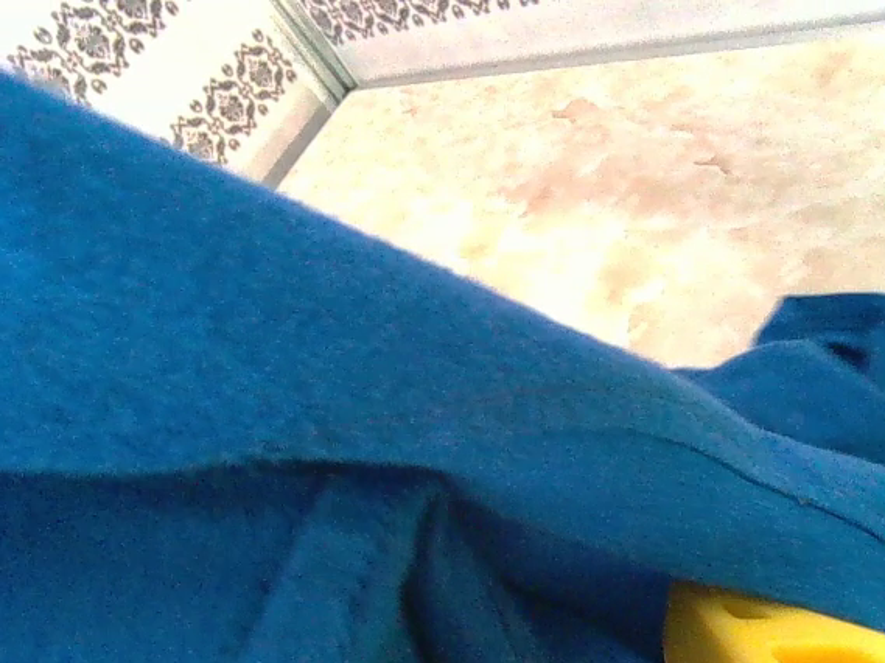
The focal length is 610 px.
Give the horizontal offset in the image from the fingertips to the blue cloth at [333, 498].
-> 0.018 m left.
What vertical jog, in the tool frame, puts the fingertips in line with the blue cloth at [333, 498]?
A) 0.033 m up
B) 0.033 m down
-> A
How far back from the lens is the blue cloth at [333, 498]?
A) 0.134 m
B) 0.065 m
C) 0.031 m
D) 0.278 m
-> B
